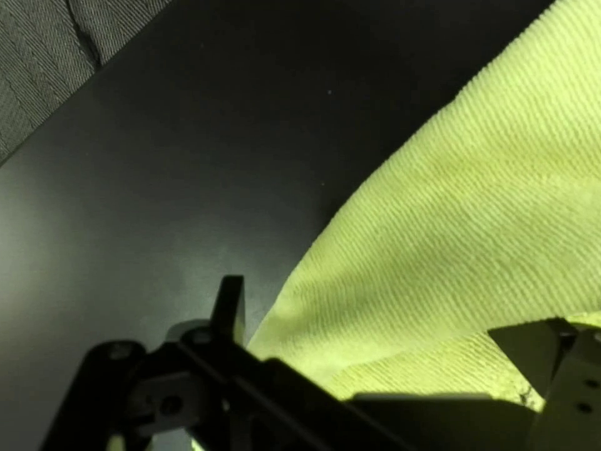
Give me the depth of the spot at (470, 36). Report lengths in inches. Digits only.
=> 6.0
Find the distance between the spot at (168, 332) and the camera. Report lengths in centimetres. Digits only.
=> 22.0
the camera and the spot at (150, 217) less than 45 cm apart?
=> Yes.
